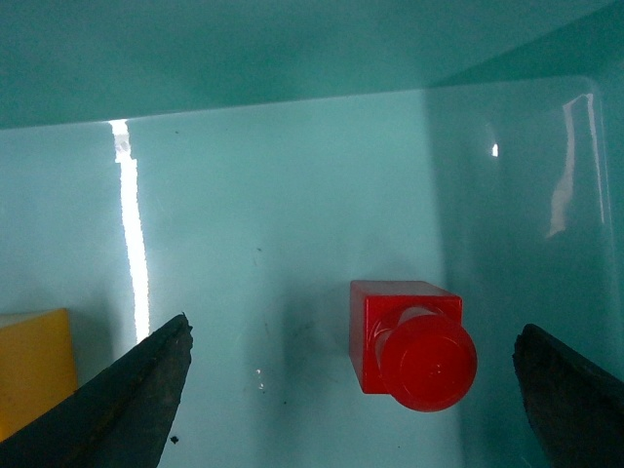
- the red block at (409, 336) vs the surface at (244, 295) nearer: the red block at (409, 336)
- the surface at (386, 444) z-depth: 6 in
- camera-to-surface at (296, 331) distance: 6 in
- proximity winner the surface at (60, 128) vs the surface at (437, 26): the surface at (437, 26)
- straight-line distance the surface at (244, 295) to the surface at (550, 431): 4 in
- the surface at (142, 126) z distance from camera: 6 in
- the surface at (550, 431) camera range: 3 in
